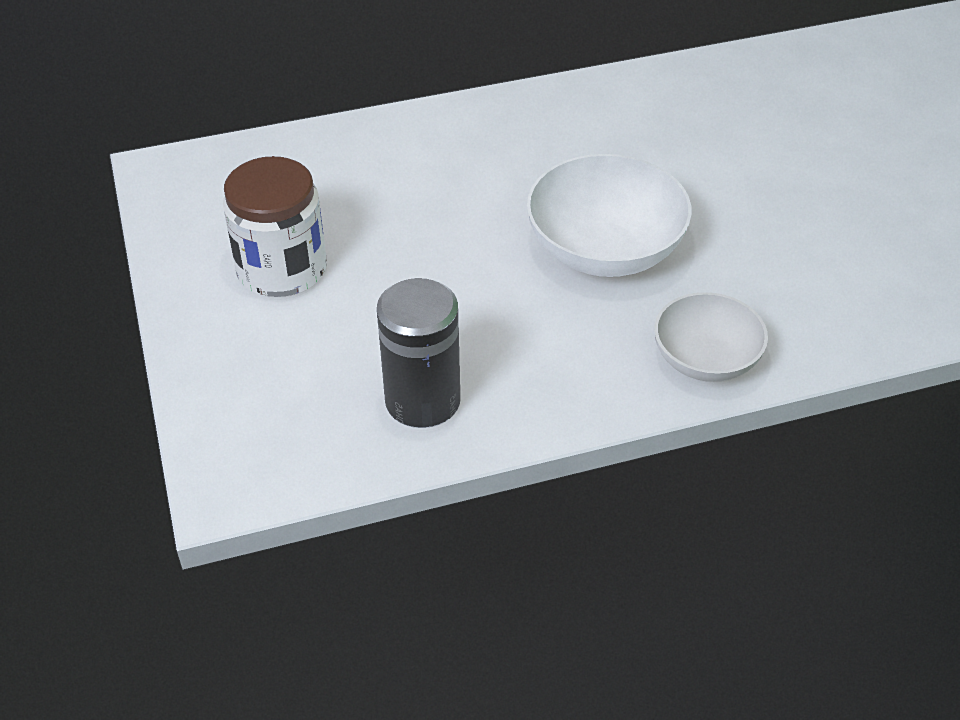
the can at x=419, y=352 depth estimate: 41 inches
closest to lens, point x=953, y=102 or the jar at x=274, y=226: The jar at x=274, y=226
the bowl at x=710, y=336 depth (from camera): 47 inches
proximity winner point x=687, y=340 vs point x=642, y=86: Point x=687, y=340
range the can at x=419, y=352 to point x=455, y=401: 3 inches
